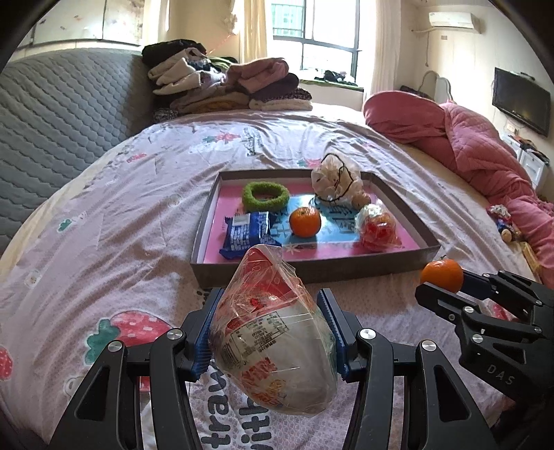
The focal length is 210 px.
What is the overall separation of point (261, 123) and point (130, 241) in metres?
0.635

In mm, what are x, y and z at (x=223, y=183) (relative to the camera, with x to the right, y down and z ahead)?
(-91, -98, 371)

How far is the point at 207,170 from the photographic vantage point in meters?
0.412

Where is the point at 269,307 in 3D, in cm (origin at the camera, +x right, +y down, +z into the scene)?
(-0.1, 2.5, 7.5)

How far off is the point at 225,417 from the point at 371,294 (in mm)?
183

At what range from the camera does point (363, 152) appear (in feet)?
1.802

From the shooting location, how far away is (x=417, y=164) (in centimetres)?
47.7

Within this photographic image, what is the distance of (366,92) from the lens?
227.1 centimetres

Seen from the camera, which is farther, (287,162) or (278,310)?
(287,162)

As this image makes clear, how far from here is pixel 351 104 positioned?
244.0 centimetres

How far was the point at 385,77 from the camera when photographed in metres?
2.008

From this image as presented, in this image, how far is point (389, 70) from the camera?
1.935 meters

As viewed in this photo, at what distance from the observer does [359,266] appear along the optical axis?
21.1 cm

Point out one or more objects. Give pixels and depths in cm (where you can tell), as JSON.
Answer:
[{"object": "pink quilt", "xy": [467, 145]}, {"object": "plastic-wrapped noodle bowl", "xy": [274, 332], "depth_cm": 6.9}, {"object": "grey tray", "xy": [312, 270], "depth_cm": 20.8}, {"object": "white mesh bag", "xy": [336, 180]}, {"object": "pink printed sheet", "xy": [121, 235], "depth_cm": 25.8}, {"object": "grey padded headboard", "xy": [52, 114]}]

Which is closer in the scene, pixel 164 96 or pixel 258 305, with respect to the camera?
pixel 258 305

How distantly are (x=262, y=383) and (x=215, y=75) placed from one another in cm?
152.0

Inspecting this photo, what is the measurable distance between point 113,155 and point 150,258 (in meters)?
0.591
